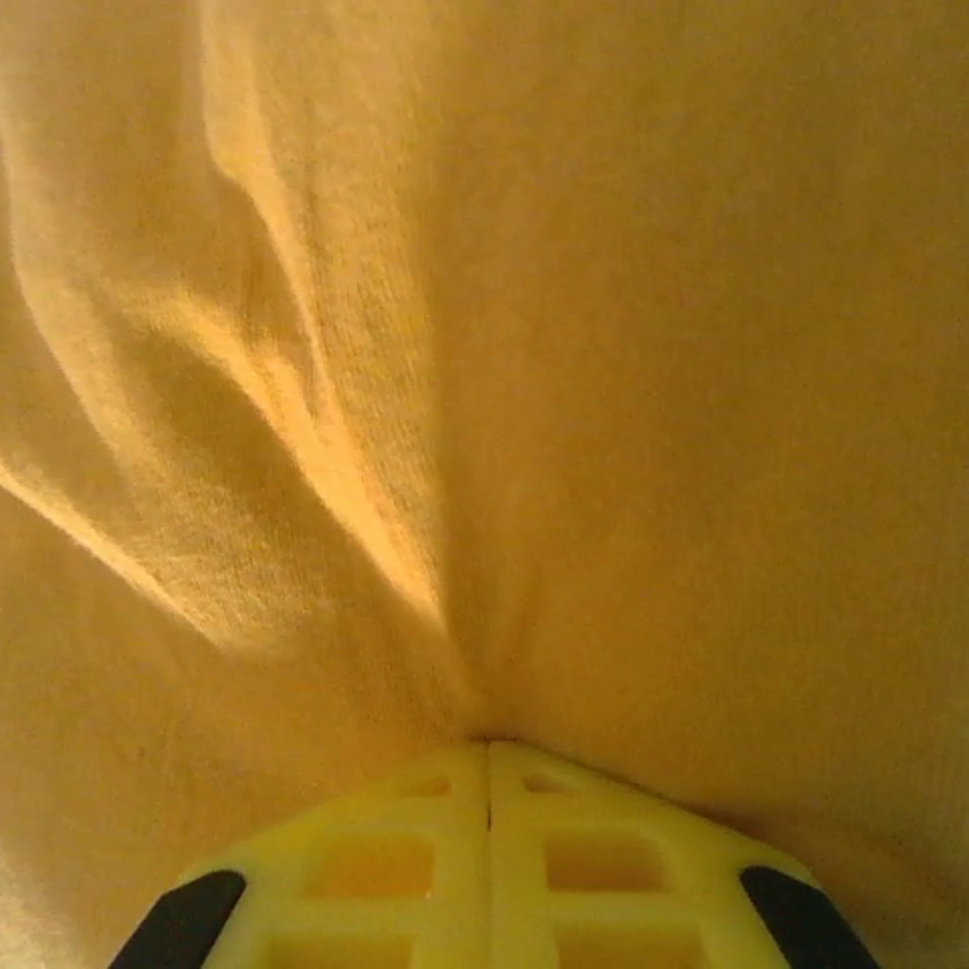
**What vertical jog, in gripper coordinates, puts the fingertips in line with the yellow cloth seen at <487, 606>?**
up by 0.022 metres

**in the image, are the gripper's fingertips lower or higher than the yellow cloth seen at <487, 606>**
lower

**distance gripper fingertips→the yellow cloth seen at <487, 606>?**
approx. 0.022 metres

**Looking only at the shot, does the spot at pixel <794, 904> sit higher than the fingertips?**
no

